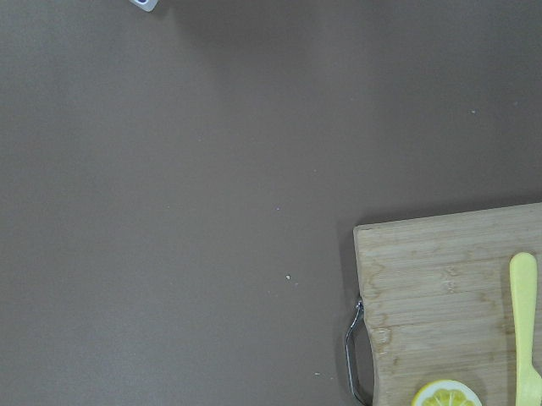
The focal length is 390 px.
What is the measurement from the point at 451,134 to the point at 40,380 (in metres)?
0.41

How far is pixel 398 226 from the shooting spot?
31.4cm

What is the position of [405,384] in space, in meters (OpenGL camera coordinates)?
(0.108, -0.145, -0.318)

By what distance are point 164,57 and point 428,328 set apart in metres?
0.31

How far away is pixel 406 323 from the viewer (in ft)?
1.04

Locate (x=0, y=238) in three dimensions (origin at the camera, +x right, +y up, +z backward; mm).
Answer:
(-234, -29, -338)

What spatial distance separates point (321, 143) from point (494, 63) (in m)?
0.15

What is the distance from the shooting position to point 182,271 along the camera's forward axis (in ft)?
1.10

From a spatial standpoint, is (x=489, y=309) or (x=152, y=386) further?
(x=152, y=386)

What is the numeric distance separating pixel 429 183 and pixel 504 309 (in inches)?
4.60

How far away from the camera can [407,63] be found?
0.32 meters

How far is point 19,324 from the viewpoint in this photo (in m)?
0.34

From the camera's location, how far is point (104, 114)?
32.9cm

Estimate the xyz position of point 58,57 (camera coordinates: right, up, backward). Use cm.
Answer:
(-17.6, 12.3, -32.6)

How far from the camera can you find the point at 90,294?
34.0 centimetres

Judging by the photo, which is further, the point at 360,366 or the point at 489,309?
the point at 360,366

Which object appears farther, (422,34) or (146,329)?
(146,329)

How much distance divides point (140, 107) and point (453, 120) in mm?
259

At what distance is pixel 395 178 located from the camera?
12.89 inches

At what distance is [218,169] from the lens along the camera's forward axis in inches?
12.99

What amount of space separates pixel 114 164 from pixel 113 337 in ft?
0.49
